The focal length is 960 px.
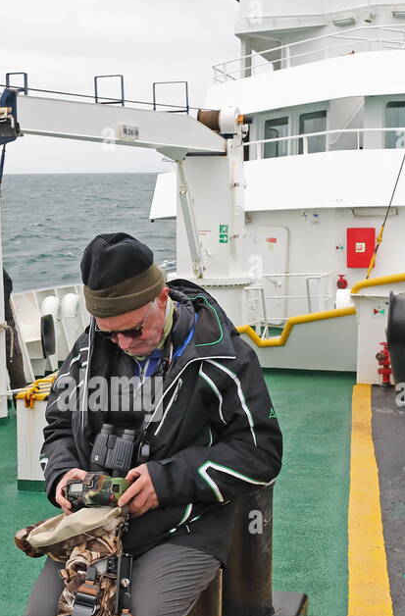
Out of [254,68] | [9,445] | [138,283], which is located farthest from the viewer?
[254,68]

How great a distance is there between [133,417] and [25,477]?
11.4ft

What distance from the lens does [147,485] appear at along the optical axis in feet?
8.73

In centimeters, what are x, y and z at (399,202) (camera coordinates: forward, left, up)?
(1339, -258, 135)

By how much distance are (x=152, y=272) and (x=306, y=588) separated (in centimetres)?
234

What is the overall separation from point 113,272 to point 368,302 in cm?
705

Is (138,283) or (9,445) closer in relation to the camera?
(138,283)

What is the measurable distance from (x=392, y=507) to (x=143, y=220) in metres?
66.5

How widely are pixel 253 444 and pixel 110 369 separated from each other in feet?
1.59

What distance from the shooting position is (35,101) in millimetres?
8123

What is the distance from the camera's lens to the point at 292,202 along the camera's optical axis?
1393 cm

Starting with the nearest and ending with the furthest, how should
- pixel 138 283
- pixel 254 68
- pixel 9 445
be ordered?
pixel 138 283
pixel 9 445
pixel 254 68

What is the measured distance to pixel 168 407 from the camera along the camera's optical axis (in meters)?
2.79

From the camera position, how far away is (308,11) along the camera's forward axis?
17567 millimetres

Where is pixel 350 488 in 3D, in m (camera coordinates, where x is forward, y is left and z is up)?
(5.93, -0.91, -1.11)

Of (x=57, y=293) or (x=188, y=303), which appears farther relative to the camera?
(x=57, y=293)

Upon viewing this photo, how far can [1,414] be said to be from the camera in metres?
8.14

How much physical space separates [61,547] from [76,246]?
47804 millimetres

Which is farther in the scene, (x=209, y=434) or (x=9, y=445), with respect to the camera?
(x=9, y=445)

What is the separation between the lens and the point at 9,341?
29.0 ft

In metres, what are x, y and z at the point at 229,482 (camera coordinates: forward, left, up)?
(2.78, -0.08, -0.50)

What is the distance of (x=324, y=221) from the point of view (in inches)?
554

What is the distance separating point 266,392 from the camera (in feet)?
9.54
